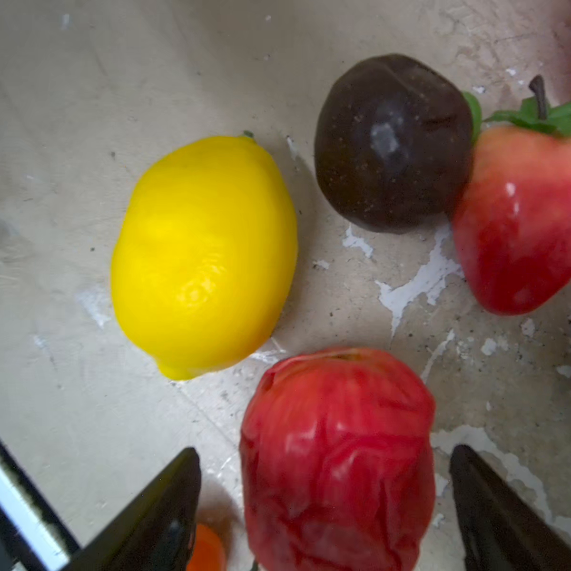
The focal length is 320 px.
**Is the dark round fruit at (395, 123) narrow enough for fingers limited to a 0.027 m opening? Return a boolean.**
false

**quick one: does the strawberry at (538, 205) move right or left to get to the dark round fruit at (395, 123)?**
left

